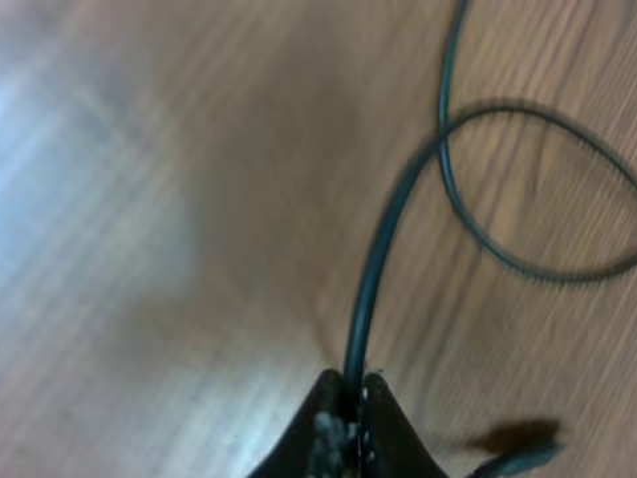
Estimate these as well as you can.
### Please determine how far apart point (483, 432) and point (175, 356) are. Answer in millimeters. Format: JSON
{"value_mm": 128}

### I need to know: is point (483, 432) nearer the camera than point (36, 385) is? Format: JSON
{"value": false}

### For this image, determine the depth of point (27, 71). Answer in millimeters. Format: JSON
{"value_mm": 141}

